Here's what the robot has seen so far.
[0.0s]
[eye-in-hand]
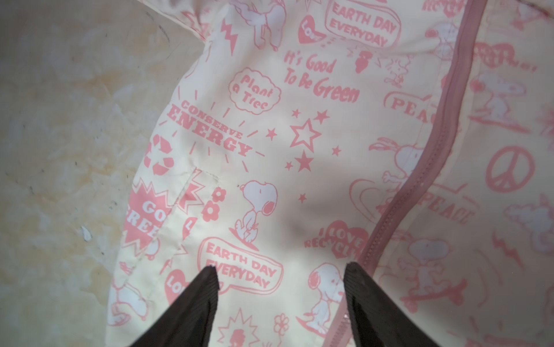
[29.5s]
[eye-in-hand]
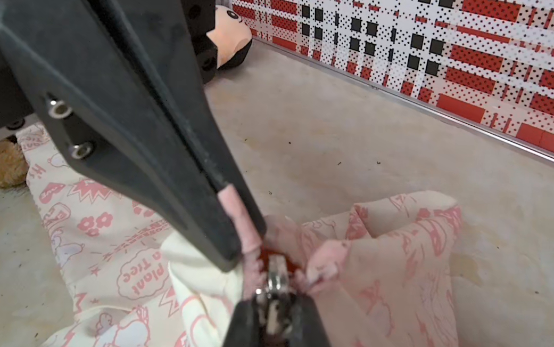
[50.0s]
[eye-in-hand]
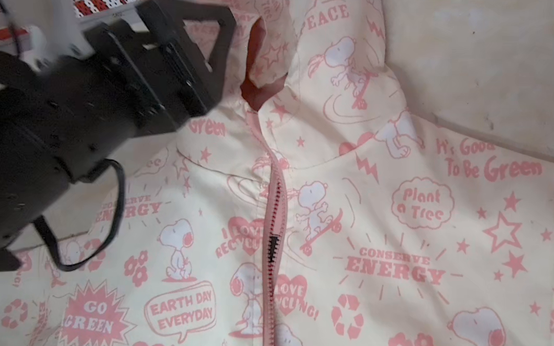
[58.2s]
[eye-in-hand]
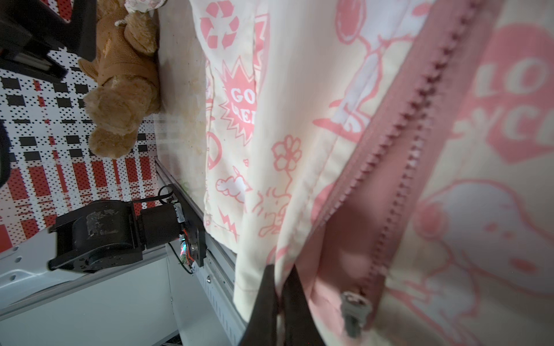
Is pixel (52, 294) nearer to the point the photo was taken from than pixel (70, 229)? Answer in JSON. {"result": false}
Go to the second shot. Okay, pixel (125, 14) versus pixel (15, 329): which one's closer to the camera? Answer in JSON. {"result": "pixel (125, 14)"}
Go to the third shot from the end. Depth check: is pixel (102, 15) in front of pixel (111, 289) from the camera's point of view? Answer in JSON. {"result": true}
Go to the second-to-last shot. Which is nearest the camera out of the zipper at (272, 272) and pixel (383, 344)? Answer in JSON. {"result": "pixel (383, 344)"}
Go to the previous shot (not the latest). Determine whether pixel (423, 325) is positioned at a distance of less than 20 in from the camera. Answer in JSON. {"result": true}
